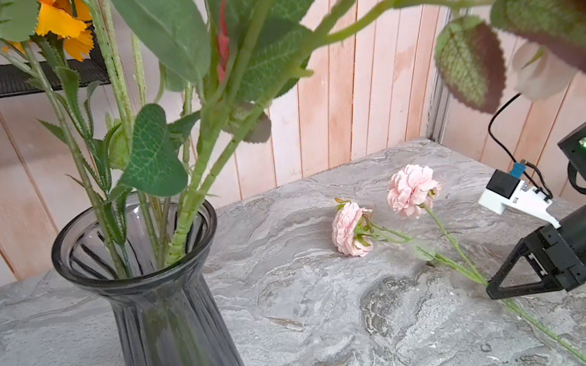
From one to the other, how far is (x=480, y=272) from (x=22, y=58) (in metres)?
0.533

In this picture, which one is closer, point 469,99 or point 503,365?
point 469,99

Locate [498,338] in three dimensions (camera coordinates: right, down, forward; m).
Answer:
(0.247, 0.174, 0.383)

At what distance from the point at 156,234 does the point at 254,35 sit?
0.156 metres

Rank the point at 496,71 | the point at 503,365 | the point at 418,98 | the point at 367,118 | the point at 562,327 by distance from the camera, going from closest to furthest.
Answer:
the point at 496,71
the point at 503,365
the point at 562,327
the point at 367,118
the point at 418,98

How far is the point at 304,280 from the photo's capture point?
18.94 inches

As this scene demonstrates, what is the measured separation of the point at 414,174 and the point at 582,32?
0.438 m

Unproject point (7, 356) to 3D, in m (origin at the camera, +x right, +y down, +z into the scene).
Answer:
(-0.322, 0.186, 0.408)

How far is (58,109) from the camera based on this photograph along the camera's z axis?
0.241 m

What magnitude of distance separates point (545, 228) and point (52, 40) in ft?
1.546

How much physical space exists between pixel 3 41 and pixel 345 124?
59.0 centimetres

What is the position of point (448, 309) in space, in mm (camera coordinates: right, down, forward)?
(202, 153, 424)

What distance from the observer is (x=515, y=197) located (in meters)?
0.388

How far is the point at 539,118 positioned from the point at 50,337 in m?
0.900

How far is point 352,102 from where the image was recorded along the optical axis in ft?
2.423

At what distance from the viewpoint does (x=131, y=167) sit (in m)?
0.127

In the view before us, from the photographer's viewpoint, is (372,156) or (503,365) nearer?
(503,365)

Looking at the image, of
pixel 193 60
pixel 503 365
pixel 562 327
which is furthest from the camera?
pixel 562 327

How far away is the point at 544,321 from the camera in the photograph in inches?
15.74

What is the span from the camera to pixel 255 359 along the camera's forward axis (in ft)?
1.256

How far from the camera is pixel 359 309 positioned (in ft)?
1.420

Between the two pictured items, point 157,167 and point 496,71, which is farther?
point 157,167

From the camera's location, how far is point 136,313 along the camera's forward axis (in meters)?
0.231
